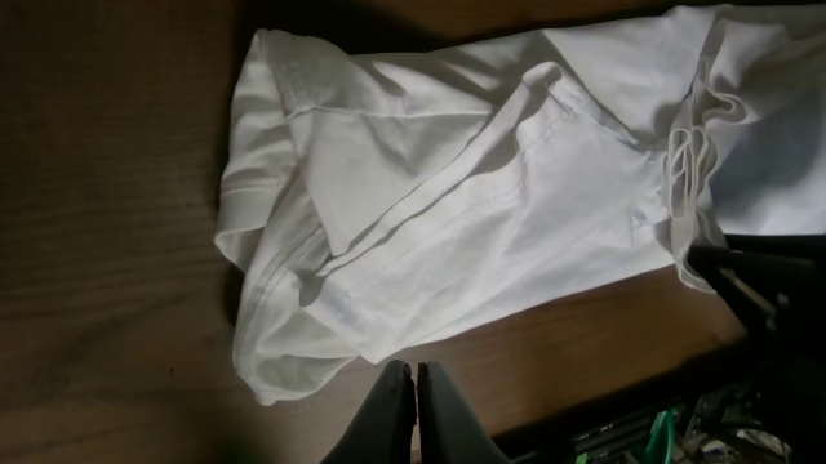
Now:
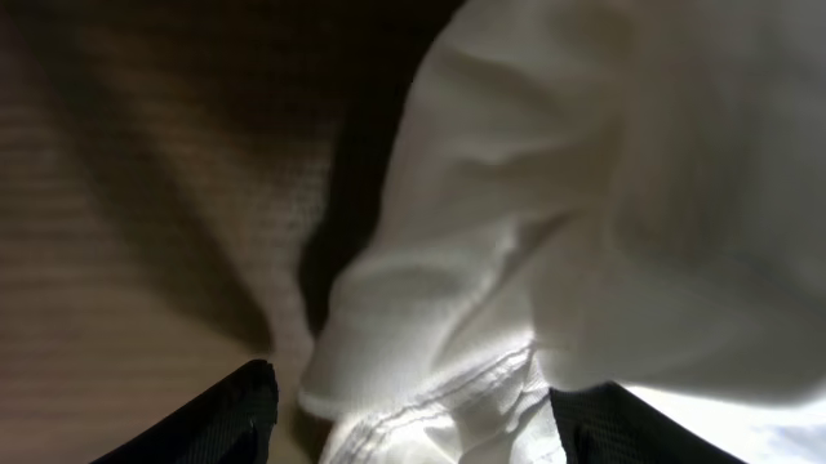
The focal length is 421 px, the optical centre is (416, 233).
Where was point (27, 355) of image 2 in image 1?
[50, 264]
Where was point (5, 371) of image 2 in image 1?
[39, 277]
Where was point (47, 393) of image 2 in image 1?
[60, 292]
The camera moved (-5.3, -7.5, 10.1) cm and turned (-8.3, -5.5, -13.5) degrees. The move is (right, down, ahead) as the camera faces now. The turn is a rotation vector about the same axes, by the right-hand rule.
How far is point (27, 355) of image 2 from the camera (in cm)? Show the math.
Match in image 1: (50, 264)
Lens distortion: small
With the camera's turn undone = (50, 264) rotated by (8.3, 5.5, 13.5) degrees = (121, 127)
Shift in y = 127 - 355 = -228 px
Pixels from centre = 127 - 233 = -106 px
Depth = (focal length × move down - pixels from centre × move ahead) / shift = (421 × (-7.5) - (-106) × 10.1) / (-228) = (-3157.5 - (-1070.6)) / (-228) = -2086.9 / (-228) = 9.2 cm
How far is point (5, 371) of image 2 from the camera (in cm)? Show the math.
Match in image 1: (39, 277)
Lens distortion: small
With the camera's turn undone = (39, 277) rotated by (8.3, 5.5, 13.5) degrees = (110, 137)
Shift in y = 137 - 371 = -234 px
Pixels from centre = 137 - 233 = -96 px
Depth = (focal length × move down - pixels from centre × move ahead) / shift = (421 × (-7.5) - (-96) × 10.1) / (-234) = (-3157.5 - (-969.6)) / (-234) = -2187.9 / (-234) = 9.3 cm
